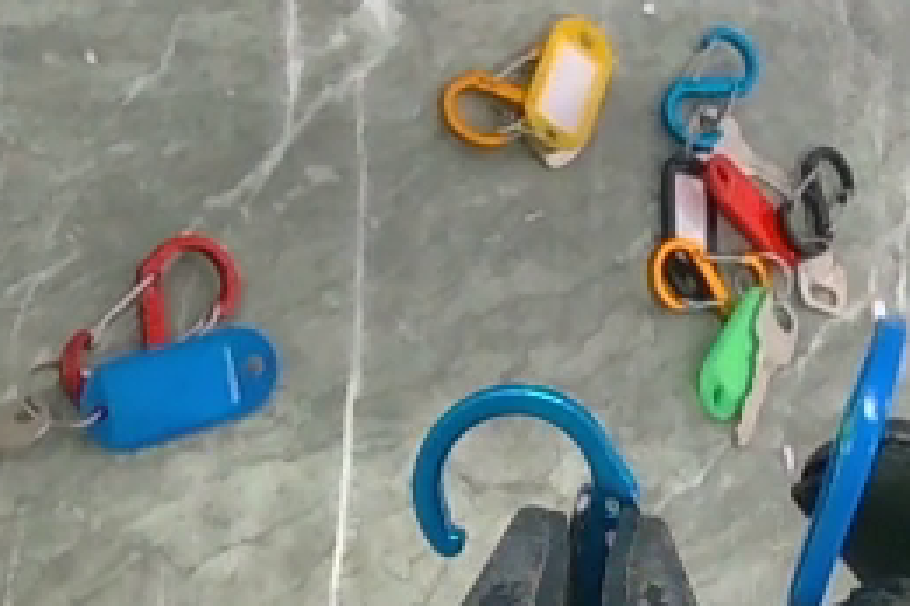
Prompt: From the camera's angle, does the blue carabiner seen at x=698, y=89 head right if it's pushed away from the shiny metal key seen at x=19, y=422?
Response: yes

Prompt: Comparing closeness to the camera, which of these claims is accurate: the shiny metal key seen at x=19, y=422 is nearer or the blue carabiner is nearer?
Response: the shiny metal key is nearer

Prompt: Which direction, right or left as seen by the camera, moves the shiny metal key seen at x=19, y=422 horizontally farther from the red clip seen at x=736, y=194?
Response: left

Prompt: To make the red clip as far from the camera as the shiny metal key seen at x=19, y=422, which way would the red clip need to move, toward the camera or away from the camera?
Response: toward the camera

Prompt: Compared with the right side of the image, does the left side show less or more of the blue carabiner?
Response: less

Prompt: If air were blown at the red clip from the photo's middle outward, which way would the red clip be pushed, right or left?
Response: right

